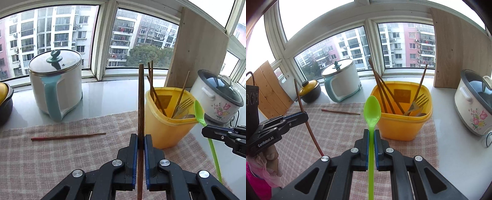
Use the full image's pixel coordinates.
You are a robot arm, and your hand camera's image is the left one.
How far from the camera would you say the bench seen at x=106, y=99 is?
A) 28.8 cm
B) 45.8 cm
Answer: B) 45.8 cm
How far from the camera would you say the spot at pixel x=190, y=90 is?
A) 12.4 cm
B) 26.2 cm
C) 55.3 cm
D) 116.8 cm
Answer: C) 55.3 cm
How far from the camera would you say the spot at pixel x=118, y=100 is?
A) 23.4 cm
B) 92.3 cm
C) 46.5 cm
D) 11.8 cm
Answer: C) 46.5 cm
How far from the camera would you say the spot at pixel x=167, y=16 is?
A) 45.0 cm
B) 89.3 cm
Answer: A) 45.0 cm
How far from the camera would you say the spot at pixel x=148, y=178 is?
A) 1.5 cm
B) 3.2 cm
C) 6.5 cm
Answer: C) 6.5 cm
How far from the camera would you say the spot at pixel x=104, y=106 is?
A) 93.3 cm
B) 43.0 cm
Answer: B) 43.0 cm
